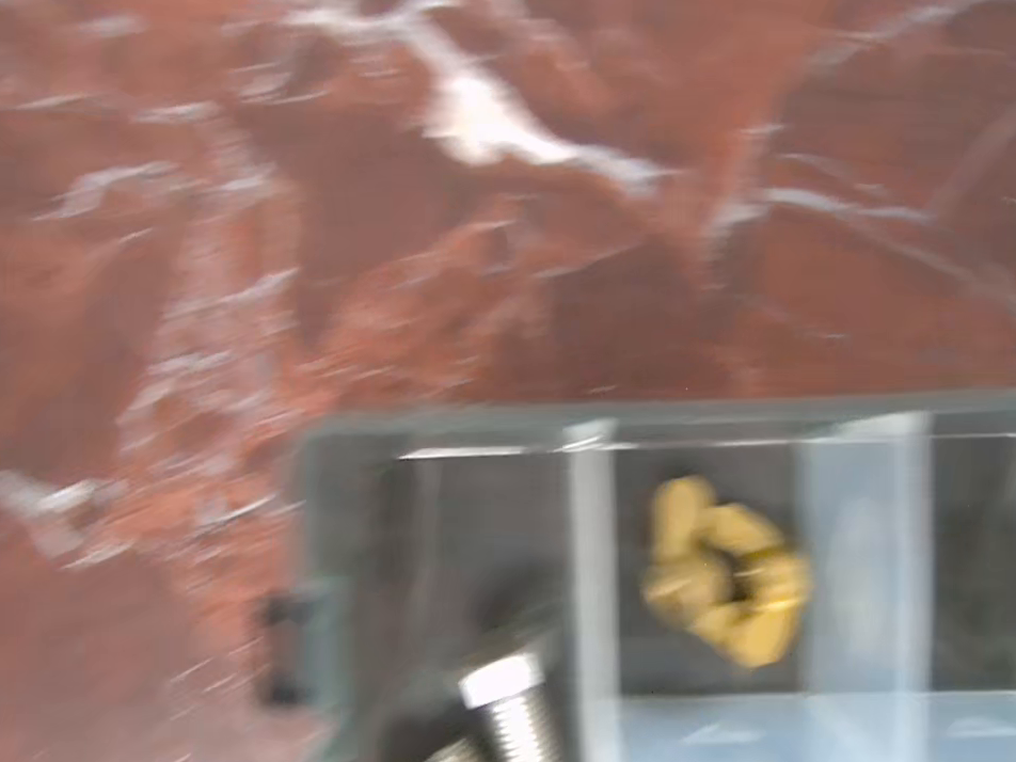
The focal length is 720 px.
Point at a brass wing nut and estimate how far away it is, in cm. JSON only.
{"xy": [721, 582], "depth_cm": 19.6}
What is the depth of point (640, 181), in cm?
20.5
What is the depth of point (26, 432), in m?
0.211
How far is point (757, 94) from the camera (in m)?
0.204
